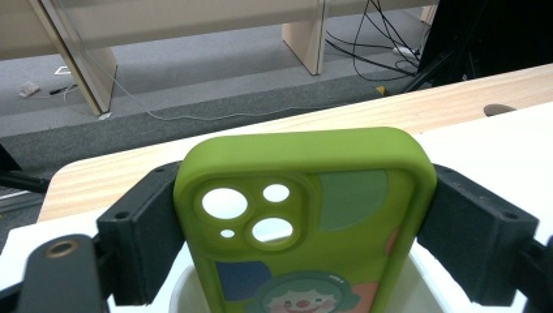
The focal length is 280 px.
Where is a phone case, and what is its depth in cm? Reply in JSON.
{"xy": [301, 204], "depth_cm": 7.2}
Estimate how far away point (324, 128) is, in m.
0.35
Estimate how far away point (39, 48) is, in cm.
122.5
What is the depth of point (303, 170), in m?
0.07
